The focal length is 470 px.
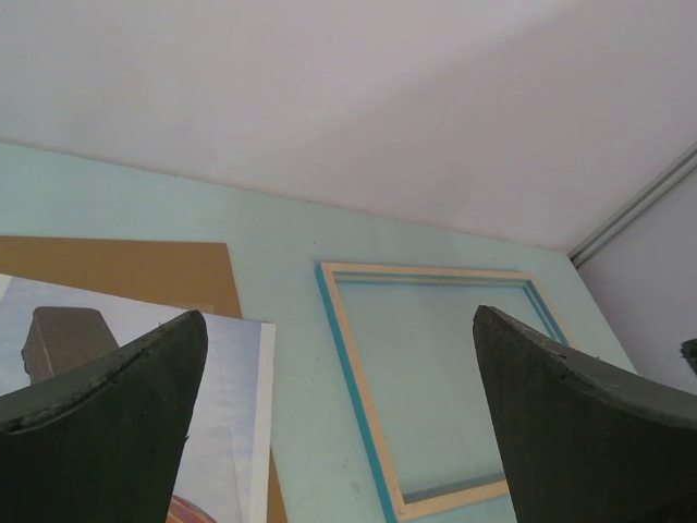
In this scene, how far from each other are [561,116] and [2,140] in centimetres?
77.9

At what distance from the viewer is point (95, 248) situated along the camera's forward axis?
1.767ft

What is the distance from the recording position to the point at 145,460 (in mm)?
105

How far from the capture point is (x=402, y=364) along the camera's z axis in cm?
62.5

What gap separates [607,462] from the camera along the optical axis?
75 mm

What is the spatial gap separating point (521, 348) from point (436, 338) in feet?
1.92

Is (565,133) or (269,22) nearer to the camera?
(269,22)

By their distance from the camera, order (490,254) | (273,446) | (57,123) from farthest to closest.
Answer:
(490,254) > (57,123) > (273,446)

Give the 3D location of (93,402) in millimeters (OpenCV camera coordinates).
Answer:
(-46, 25, 83)

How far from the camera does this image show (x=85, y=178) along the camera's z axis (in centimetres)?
59.8

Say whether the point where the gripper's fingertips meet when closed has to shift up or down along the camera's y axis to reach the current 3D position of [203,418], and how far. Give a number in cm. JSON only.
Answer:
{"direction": "down", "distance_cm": 14.1}

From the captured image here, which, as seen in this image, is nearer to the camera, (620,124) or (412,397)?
(412,397)

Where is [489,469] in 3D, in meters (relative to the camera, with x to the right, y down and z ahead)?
(0.173, 0.255, 0.572)

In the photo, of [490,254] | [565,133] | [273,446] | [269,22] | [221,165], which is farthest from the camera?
[490,254]

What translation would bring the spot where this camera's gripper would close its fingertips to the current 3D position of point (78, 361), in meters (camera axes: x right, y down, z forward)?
(-0.262, 0.080, 0.305)

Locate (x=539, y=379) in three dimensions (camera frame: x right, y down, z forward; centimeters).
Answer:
(4.1, 2.5, 10.1)

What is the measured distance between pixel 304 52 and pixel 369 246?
0.31 metres

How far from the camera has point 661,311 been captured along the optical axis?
0.87 m

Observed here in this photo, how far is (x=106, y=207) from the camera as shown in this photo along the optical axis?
58.2 cm

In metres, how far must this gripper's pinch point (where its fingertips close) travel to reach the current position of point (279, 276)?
0.49

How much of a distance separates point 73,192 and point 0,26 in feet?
0.61

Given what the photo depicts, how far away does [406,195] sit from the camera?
0.79 meters

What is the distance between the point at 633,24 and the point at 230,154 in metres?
0.57

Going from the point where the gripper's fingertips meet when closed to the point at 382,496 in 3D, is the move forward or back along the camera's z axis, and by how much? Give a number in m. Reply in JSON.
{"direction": "forward", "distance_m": 0.346}

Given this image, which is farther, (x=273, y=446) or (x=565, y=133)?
(x=565, y=133)

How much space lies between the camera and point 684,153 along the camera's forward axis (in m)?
0.84

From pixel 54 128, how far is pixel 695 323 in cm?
104.1
